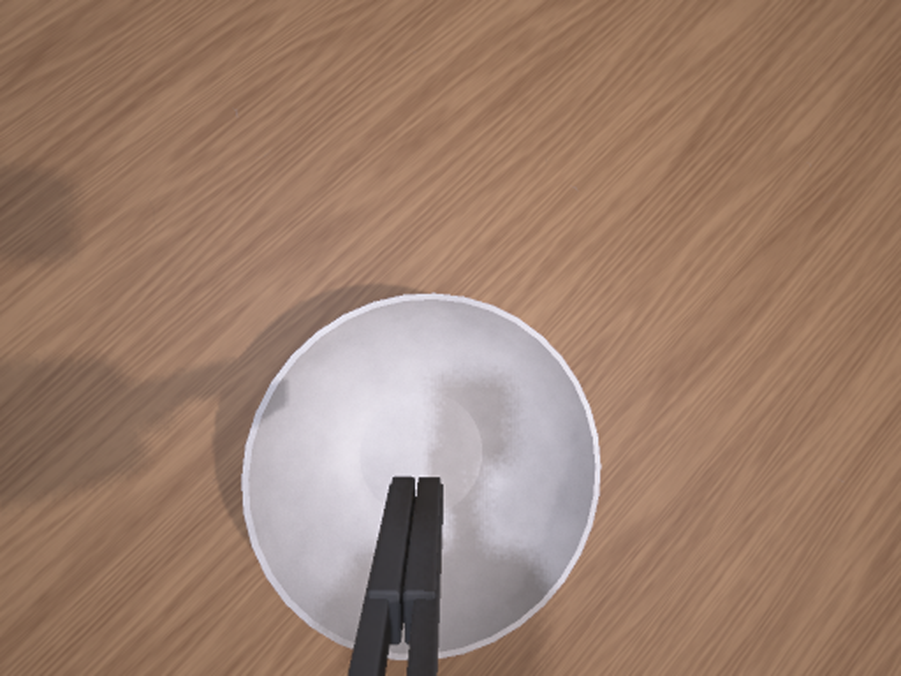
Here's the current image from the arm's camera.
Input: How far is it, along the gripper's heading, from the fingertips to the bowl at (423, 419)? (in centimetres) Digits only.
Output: 14.1
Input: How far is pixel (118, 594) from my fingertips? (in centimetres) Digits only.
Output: 23.1
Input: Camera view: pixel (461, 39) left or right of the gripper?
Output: right
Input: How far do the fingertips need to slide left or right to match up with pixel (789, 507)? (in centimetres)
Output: 25.0 right
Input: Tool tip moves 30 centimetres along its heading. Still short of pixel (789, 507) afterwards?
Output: No.
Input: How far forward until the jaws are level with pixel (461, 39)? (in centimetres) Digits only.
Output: 24.1
